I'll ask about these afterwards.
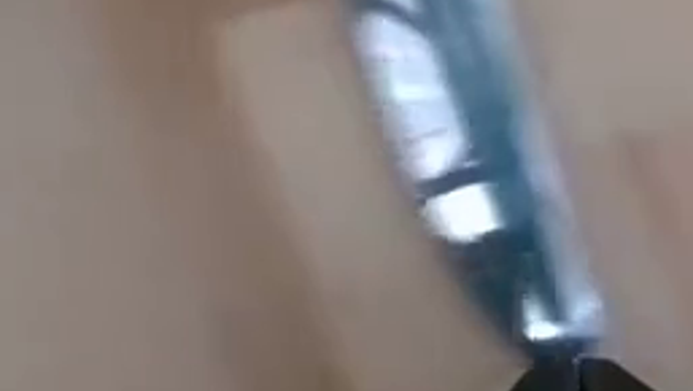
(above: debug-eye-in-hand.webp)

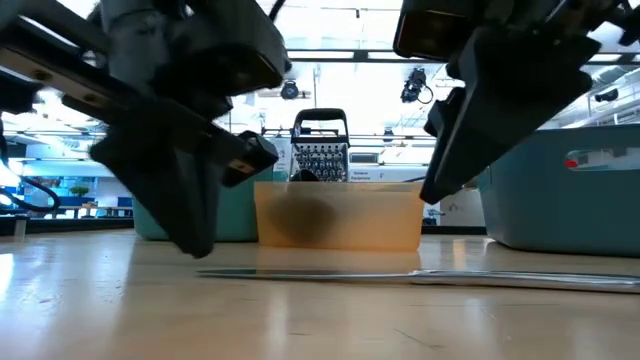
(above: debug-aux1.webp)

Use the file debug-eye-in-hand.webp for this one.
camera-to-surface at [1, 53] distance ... 5.0 inches
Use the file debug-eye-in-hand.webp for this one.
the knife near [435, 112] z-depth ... 4.8 inches
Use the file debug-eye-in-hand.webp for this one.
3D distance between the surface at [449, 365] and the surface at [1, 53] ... 2.9 inches
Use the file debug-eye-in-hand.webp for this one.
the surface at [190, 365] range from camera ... 4.7 inches
